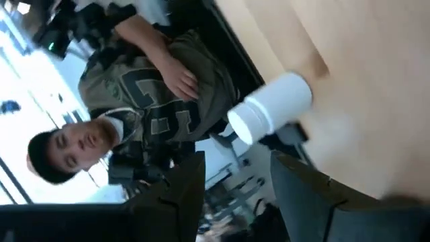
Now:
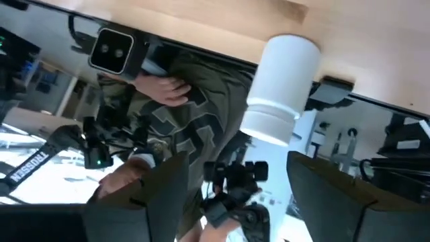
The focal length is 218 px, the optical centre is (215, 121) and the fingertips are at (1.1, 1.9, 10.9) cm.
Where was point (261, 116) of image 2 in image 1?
[251, 112]
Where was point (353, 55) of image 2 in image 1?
[325, 122]
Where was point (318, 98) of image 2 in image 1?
[279, 134]
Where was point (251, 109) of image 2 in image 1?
[247, 103]
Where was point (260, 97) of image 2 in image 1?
[259, 100]
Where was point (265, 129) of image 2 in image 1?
[248, 122]
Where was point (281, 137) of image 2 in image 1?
[254, 136]
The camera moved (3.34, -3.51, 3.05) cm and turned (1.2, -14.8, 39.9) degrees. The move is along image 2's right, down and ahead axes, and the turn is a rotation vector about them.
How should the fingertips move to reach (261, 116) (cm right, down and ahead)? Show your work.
In image 1: (251, 112)
Lens distortion: small
With the camera's turn undone = (251, 112) rotated by (-1.2, 14.8, -39.9) degrees = (294, 73)
Shift in y = 73 - 116 = -43 px
Pixels from centre = 73 - 121 = -48 px
Depth = (focal length × move down - pixels from centre × move ahead) / shift = (218 × (-3.51) - (-48) × 3.05) / (-43) = (-765.18 - (-146.4)) / (-43) = -618.78 / (-43) = 14.4 cm
Right of the camera = (x - centre x) × depth / focal length = (261 - 215) × 14.4 / 218 = 3.0 cm
Down from the camera = (y - centre y) × depth / focal length = (116 - 121) × 14.4 / 218 = -0.3 cm
From the fingertips = (right, down, depth) - fingertips = (3.0, -0.3, 14.4) - (1.1, 1.9, 10.9) = (1.9, -2.2, 3.5) cm
If I closed now, would that point be between the fingertips? no
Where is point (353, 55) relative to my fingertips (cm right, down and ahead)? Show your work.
In image 1: (325, 122)
Lens distortion: small
With the camera's turn undone = (325, 122) rotated by (-1.2, 14.8, -39.9) degrees = (373, 23)
Shift in y = 23 - 55 = -32 px
Pixels from centre = 23 - 121 = -98 px
Depth = (focal length × move down - pixels from centre × move ahead) / shift = (218 × (-3.51) - (-98) × 3.05) / (-32) = (-765.18 - (-298.9)) / (-32) = -466.28 / (-32) = 14.6 cm
Right of the camera = (x - centre x) × depth / focal length = (353 - 215) × 14.6 / 218 = 9.2 cm
Down from the camera = (y - centre y) × depth / focal length = (55 - 121) × 14.6 / 218 = -4.4 cm
From the fingertips = (right, down, depth) - fingertips = (9.2, -4.4, 14.6) - (1.1, 1.9, 10.9) = (8.1, -6.3, 3.7) cm
If I closed now, would that point be between the fingertips? no
